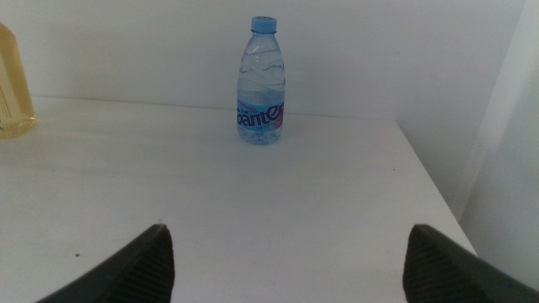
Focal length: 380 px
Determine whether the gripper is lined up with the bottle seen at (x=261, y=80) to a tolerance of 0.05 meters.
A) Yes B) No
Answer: A
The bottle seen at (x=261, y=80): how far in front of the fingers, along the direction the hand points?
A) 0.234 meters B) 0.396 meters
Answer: B
